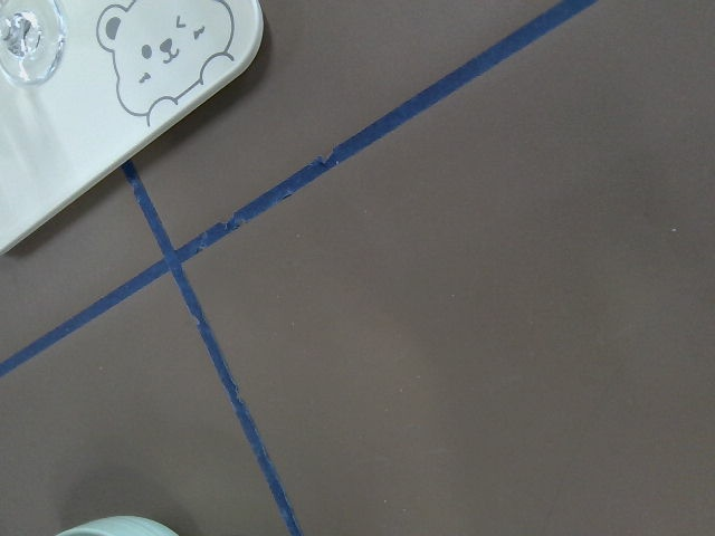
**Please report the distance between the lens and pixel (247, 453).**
349 mm.

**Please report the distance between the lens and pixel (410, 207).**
300 mm.

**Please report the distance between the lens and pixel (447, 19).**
287 mm.

